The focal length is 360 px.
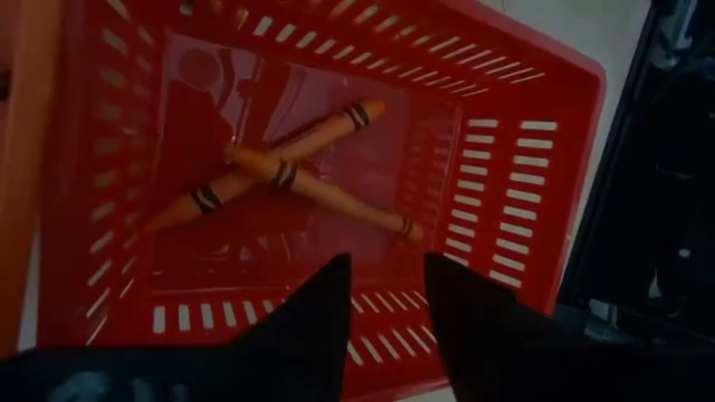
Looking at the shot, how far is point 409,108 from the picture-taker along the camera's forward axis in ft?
0.52

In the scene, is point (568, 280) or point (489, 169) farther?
point (568, 280)

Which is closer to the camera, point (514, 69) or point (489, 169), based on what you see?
point (514, 69)

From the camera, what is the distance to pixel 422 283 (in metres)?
0.18

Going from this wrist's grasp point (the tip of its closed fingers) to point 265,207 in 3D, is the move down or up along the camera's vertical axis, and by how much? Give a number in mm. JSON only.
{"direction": "up", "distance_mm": 18}

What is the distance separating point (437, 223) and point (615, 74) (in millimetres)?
166

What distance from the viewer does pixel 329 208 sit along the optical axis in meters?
0.15

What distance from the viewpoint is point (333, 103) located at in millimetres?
141

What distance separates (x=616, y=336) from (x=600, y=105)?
0.749 feet

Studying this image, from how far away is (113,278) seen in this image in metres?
0.09

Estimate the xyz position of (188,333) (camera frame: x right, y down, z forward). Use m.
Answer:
(-0.056, 0.042, 0.116)

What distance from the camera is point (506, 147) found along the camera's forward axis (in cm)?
15.5

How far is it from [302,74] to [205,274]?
0.266 feet

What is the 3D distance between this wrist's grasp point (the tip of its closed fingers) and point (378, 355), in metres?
0.04

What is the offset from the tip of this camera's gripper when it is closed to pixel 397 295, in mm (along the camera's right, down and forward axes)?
(7, 23, 58)

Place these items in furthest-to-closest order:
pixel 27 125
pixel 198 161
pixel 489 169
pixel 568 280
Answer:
pixel 568 280, pixel 489 169, pixel 198 161, pixel 27 125

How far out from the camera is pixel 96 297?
0.09m

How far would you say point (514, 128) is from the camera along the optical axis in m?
0.15

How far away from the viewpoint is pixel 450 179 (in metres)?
0.17

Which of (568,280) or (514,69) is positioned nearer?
(514,69)

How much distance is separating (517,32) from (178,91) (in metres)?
0.11

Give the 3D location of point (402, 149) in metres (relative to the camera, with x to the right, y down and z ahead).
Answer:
(0.019, -0.025, 0.161)

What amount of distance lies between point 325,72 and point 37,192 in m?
0.10

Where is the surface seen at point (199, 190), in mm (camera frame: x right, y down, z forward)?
(-54, -5, 121)

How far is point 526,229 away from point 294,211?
94 millimetres

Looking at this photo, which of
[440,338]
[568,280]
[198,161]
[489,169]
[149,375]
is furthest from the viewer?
[568,280]

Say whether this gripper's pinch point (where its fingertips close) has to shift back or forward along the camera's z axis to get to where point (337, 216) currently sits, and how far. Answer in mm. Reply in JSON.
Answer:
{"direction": "forward", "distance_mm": 44}
